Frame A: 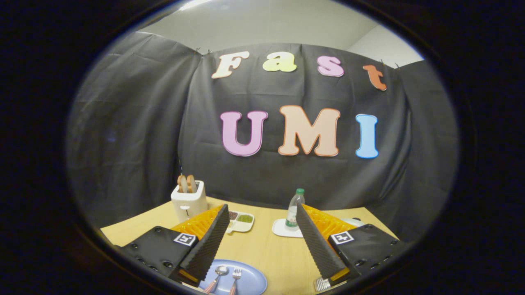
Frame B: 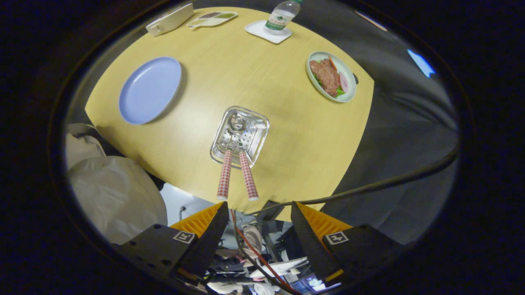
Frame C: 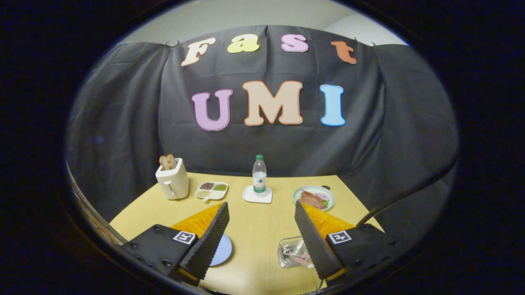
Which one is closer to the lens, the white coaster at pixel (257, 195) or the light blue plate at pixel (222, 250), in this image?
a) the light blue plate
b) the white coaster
a) the light blue plate
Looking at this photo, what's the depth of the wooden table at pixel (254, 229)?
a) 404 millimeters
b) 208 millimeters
a) 404 millimeters
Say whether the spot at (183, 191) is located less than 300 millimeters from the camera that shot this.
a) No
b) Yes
a) No
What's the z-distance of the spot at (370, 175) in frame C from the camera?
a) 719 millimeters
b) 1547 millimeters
a) 719 millimeters
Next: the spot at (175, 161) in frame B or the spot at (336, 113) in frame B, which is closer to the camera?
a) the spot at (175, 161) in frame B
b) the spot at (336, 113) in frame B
a) the spot at (175, 161) in frame B
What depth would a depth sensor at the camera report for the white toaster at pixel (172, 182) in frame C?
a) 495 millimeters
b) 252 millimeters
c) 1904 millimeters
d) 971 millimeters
a) 495 millimeters
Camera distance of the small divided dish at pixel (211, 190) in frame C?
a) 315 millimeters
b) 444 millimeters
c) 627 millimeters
c) 627 millimeters
